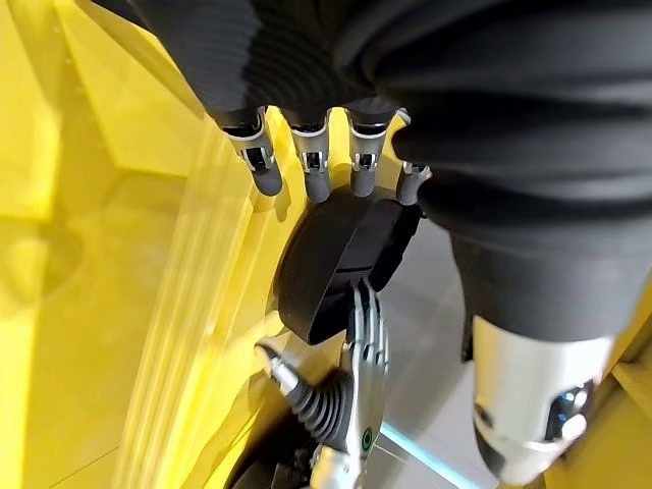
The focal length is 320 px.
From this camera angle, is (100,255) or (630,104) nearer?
(630,104)

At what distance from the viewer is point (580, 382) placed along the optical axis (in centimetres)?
6.5

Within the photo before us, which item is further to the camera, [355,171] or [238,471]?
[238,471]

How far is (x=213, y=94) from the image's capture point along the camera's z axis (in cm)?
9.1

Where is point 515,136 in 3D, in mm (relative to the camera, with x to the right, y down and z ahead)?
(26, -18, 46)

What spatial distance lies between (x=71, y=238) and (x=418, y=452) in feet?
3.45

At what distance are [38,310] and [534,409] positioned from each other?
60.0 cm

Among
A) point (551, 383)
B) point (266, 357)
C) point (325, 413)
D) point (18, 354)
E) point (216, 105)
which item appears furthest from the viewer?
point (18, 354)

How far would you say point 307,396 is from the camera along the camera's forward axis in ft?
0.85

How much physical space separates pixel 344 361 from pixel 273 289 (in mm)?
89

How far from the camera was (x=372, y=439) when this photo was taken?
0.28 m

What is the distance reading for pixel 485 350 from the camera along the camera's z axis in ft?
0.24

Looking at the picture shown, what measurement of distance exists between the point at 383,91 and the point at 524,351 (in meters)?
0.06

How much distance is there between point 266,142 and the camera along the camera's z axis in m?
0.13

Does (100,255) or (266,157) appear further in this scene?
(100,255)

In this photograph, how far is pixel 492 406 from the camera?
0.08 m

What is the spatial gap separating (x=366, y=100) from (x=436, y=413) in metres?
1.05

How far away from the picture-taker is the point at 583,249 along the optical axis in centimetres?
5.0

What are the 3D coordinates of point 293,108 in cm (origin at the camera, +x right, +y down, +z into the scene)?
(-1.2, -4.5, 9.4)

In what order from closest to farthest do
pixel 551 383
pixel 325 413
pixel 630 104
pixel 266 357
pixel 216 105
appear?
pixel 630 104 < pixel 551 383 < pixel 216 105 < pixel 325 413 < pixel 266 357

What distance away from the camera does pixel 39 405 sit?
0.51 metres

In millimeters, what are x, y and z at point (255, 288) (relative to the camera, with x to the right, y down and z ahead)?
(-62, 21, 252)

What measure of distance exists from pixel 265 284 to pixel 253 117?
176 mm
